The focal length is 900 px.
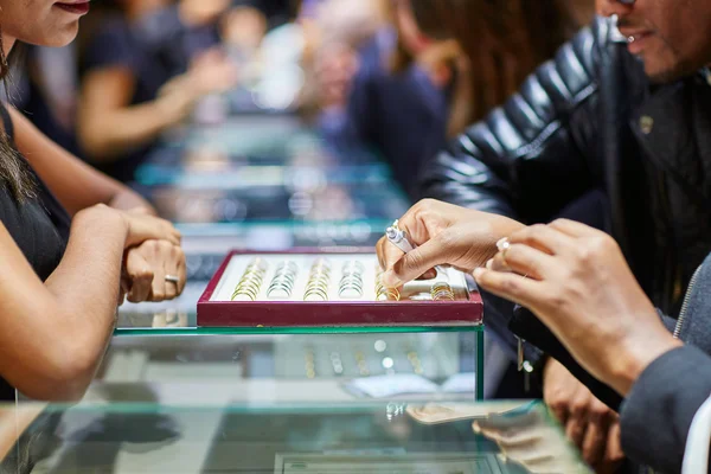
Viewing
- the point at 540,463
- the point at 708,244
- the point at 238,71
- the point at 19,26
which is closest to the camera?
the point at 540,463

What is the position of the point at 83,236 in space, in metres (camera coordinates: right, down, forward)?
(-0.31, 0.00, 1.04)

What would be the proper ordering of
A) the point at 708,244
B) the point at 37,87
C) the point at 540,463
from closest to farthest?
1. the point at 540,463
2. the point at 708,244
3. the point at 37,87

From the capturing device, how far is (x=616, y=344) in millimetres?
782

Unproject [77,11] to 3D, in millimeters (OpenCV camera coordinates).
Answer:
(-358, -291, 1158)

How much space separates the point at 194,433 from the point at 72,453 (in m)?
0.13

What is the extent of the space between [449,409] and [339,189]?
164cm

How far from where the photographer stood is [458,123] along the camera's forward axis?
101 inches

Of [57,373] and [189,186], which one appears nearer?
[57,373]

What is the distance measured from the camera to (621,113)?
5.11 feet

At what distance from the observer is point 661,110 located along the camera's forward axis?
1.45m

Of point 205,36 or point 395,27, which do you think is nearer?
point 395,27

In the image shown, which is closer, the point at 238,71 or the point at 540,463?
the point at 540,463

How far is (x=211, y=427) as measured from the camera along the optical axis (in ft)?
3.30

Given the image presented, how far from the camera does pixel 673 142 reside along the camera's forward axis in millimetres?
1430

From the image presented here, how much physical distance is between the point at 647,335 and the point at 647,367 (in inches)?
1.1

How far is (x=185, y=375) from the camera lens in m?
1.17

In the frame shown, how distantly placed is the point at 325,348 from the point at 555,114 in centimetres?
73

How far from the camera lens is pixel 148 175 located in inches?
106

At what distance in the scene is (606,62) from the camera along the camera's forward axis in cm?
160

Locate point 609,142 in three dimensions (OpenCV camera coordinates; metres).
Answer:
(0.44, -0.16, 1.56)

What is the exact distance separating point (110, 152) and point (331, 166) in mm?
1049

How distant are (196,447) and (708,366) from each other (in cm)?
53
